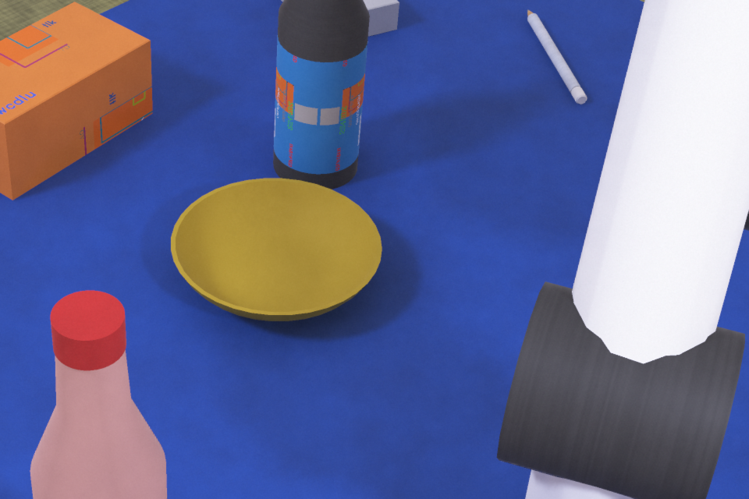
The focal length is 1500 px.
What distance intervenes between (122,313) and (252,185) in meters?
0.401

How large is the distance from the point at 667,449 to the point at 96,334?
0.802 ft

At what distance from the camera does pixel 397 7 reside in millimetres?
1207

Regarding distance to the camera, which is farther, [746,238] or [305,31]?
[746,238]

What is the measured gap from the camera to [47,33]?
1.064 meters

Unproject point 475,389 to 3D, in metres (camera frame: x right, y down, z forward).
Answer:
(0.062, 0.086, 0.918)

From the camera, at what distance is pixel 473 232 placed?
3.387 feet

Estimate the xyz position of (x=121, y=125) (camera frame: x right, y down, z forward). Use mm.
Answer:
(-183, -90, 1085)

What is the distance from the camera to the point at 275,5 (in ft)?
4.063

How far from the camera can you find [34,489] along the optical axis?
65.9 centimetres

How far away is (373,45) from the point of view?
47.34 inches

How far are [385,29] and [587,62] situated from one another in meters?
0.166

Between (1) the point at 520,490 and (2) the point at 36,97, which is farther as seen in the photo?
(2) the point at 36,97

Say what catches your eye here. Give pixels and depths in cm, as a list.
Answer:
- pen [556,58]: 119.2 cm
- box [67,93]: 101.9 cm

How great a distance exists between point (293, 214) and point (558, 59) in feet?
0.974

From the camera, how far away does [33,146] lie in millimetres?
1014

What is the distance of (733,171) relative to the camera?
63.0cm

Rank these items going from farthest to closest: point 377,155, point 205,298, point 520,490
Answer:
1. point 377,155
2. point 205,298
3. point 520,490
